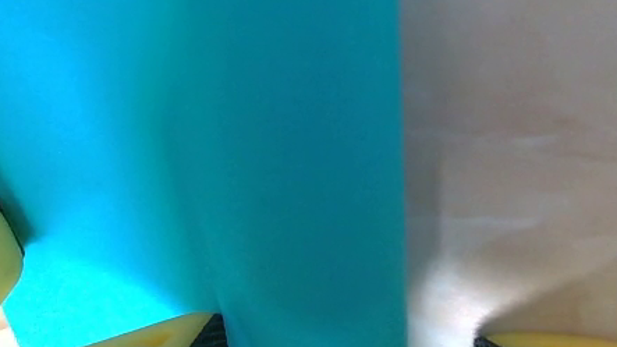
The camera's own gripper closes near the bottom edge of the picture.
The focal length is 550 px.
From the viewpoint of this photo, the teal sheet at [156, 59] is 0.072 meters away.
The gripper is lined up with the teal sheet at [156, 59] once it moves 0.027 meters left and 0.050 meters up.
